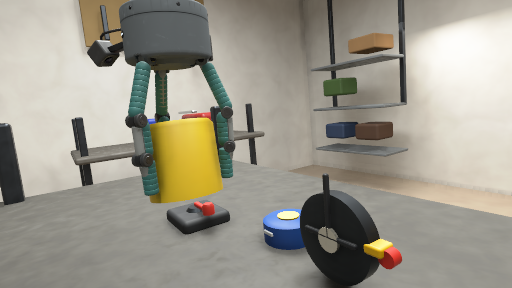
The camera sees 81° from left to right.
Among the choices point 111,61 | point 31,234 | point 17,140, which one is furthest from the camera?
point 17,140

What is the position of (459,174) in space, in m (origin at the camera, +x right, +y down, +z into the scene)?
(2.223, 0.333, 3.257)

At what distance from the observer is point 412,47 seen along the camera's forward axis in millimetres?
3481

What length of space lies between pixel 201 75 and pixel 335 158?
2.405 meters

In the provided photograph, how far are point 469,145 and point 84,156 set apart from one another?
11.859 ft

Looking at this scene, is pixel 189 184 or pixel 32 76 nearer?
pixel 189 184

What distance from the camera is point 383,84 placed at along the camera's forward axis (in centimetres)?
385.1

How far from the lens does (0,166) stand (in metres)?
1.050

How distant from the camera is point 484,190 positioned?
3.083 m

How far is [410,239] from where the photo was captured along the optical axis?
1.816ft

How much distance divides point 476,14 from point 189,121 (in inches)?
143.44

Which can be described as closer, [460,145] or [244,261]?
[244,261]

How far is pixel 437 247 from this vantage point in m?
0.517

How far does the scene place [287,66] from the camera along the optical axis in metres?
4.718

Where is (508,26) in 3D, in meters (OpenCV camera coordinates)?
(2.319, -1.079, 2.739)

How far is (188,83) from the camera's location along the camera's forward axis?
3839mm

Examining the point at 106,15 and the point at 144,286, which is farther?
the point at 106,15

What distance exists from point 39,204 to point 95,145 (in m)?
2.486

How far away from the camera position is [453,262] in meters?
0.468

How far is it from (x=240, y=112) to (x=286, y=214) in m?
3.747

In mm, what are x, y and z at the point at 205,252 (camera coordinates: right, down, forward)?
(-97, 209, 574)

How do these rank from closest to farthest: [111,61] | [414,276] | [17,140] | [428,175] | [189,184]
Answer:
[189,184] < [111,61] < [414,276] < [17,140] < [428,175]

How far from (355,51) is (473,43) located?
1.126 metres
